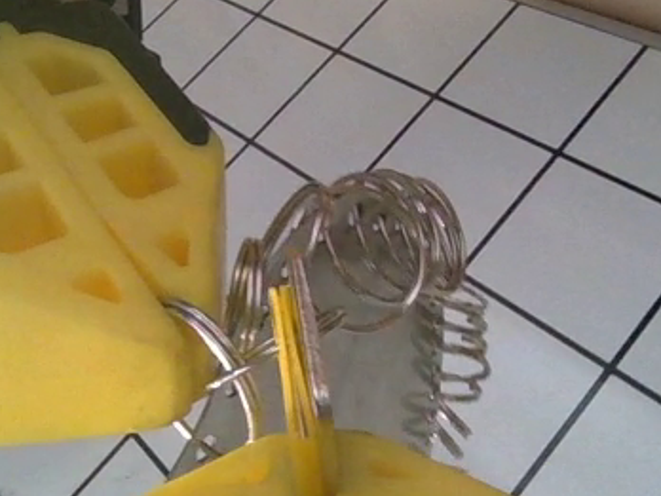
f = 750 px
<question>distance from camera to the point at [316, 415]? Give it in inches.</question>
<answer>3.1</answer>
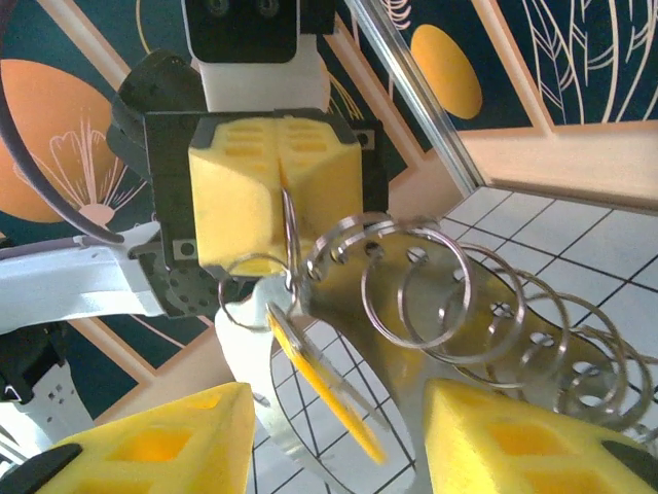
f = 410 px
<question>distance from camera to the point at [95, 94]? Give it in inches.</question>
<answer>26.5</answer>
